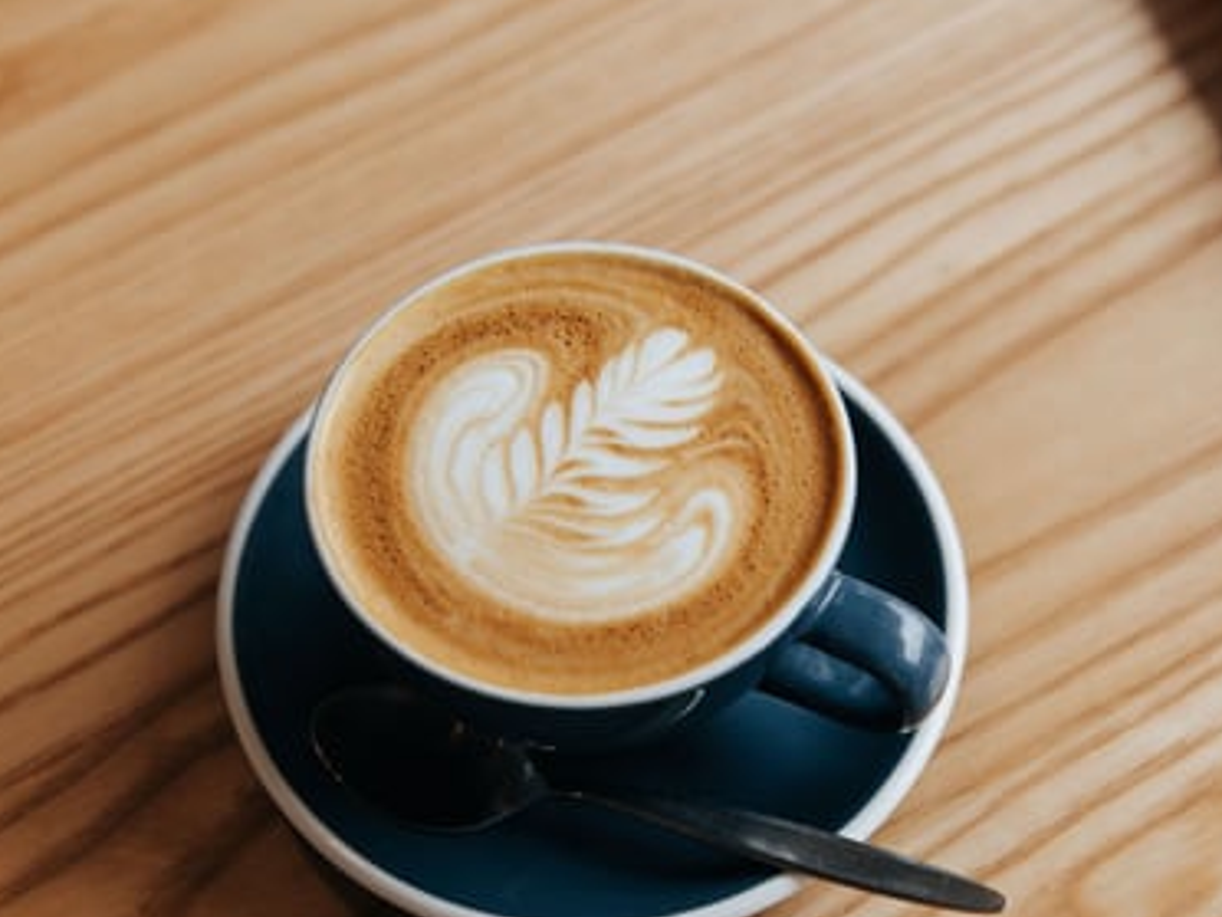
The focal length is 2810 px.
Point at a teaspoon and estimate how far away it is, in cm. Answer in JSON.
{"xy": [510, 780], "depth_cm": 52.6}
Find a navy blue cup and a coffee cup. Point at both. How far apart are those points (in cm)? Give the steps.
Navy blue cup: pixel (780, 658), depth: about 52.1 cm
Coffee cup: pixel (602, 501), depth: about 52.2 cm
Difference across the image: about 4.4 cm
Depth difference = 52.2 - 52.1 = 0.1 cm
Total distance = sqrt(difference across the image^2 + depth difference^2) = sqrt(4.4^2 + 0.1^2) = 4.4 cm
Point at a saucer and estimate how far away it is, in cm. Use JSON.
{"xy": [579, 839], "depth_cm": 52.8}
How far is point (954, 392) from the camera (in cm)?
60.8
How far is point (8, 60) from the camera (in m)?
0.648
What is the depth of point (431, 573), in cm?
51.2
